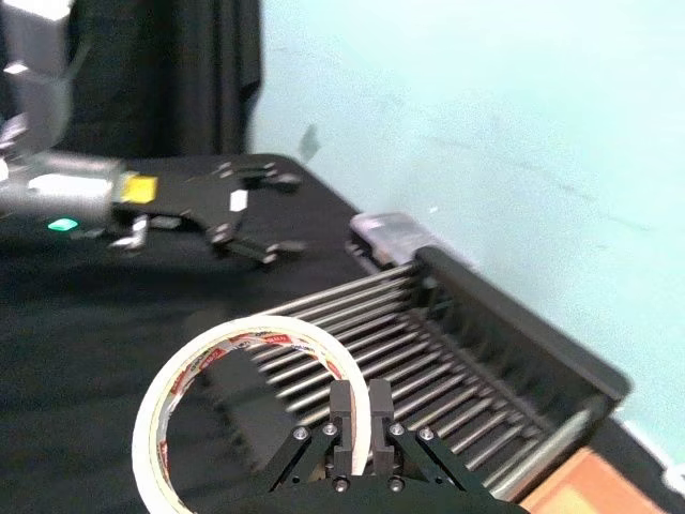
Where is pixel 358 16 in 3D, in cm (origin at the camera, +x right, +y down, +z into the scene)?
(2.0, -37.9, 64.3)

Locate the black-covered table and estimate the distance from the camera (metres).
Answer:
[97, 331], 0.393 metres

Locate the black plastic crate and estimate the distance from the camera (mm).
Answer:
[502, 342], 377 mm

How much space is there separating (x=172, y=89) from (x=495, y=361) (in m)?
0.969

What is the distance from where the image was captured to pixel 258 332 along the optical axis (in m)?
0.192

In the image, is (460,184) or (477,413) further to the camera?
(460,184)

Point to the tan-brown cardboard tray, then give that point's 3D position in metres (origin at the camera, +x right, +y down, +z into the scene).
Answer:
(583, 494), at (0.186, 0.180, 0.325)

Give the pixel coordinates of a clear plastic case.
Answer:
(392,231)

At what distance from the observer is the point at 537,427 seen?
35.9cm

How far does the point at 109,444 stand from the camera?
0.303 meters

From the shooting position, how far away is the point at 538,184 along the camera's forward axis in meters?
0.431

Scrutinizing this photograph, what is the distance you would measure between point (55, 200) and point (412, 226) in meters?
0.403

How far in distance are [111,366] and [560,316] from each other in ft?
1.419

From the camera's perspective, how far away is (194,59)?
0.939 m

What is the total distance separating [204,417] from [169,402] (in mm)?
176

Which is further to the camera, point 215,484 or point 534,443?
point 534,443

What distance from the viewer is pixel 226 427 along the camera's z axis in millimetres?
329

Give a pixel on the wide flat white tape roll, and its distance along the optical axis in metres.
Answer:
(248, 412), 0.244 metres

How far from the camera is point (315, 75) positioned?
779mm

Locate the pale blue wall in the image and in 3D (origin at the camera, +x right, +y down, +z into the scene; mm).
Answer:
(502,129), at (172, -147, 458)

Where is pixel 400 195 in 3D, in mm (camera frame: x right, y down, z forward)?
(82, -100, 624)

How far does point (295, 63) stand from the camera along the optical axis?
32.81 inches

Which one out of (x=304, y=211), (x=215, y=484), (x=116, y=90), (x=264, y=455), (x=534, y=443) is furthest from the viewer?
(x=116, y=90)
